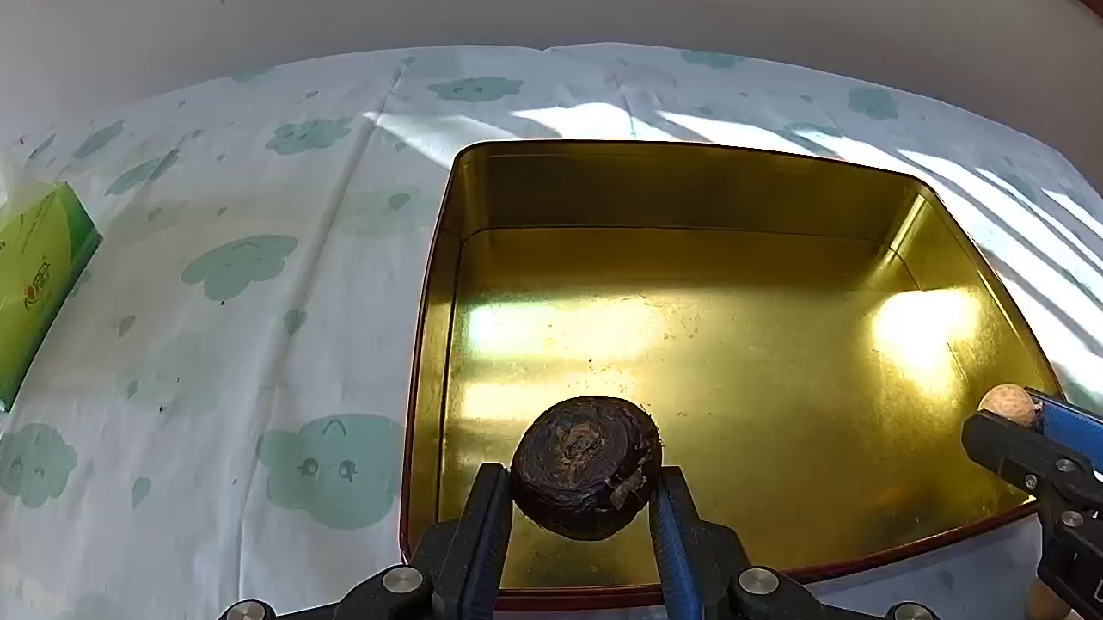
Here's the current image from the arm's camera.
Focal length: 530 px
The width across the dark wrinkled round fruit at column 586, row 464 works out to 3.2 cm.
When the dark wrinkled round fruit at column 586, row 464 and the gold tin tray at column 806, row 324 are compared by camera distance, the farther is the gold tin tray.
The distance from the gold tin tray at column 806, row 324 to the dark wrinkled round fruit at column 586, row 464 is 15.3 cm.
